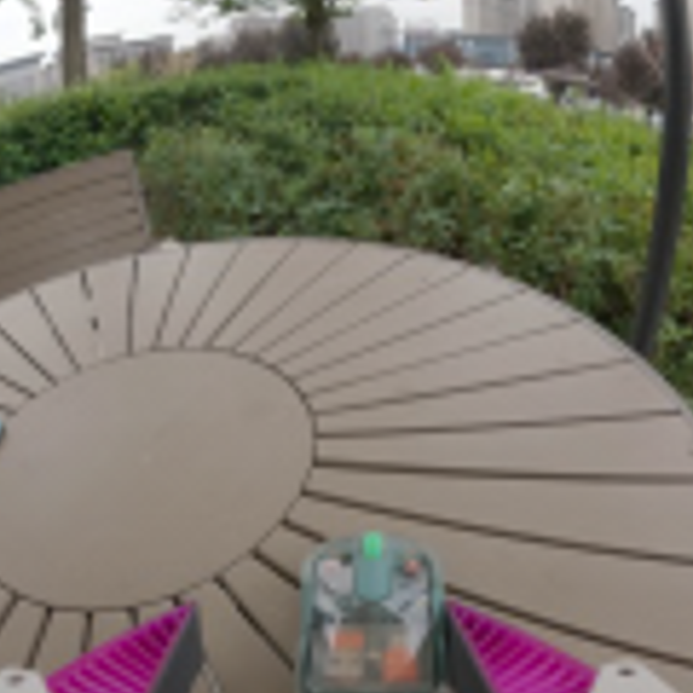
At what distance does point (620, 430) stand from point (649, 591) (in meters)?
0.130

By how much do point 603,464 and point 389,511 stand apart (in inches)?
5.47

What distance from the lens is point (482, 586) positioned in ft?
0.685

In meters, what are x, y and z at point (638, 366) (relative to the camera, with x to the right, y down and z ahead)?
(0.243, 0.009, 0.371)

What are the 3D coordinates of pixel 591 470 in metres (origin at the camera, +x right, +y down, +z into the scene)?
(0.148, 0.070, 0.272)

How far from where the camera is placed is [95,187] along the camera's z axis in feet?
3.280

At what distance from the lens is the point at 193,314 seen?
18.05 inches

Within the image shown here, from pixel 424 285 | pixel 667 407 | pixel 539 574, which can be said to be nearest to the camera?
pixel 539 574

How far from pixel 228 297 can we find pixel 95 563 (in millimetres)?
312

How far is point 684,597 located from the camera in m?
0.188

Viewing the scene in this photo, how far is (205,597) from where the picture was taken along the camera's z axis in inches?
8.09

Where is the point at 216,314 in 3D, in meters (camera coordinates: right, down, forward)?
(-0.119, -0.031, 0.457)

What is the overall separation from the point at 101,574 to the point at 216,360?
0.201m

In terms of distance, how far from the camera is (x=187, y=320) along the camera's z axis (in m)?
0.448

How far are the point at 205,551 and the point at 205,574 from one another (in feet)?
0.048

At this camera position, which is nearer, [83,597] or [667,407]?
[83,597]

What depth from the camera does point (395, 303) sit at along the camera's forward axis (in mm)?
467

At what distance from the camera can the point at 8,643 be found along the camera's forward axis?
169mm

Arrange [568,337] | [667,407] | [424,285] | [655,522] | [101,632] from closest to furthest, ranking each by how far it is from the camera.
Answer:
1. [101,632]
2. [655,522]
3. [667,407]
4. [568,337]
5. [424,285]

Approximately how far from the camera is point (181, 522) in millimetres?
245

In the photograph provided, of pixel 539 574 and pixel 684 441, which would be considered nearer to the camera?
pixel 539 574

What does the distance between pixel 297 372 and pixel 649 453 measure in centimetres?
25.4
